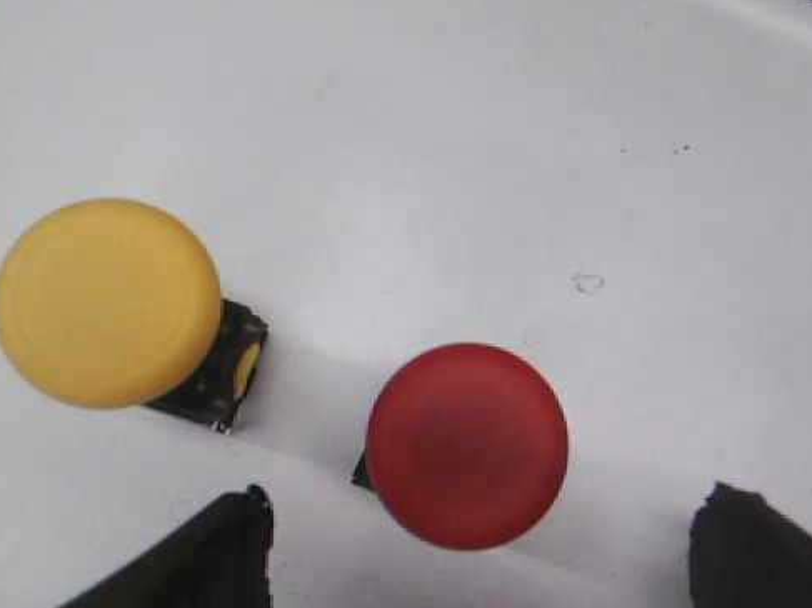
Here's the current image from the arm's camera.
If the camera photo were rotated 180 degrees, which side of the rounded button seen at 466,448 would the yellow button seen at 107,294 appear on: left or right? right
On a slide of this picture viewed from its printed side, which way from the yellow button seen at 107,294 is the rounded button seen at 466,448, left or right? right
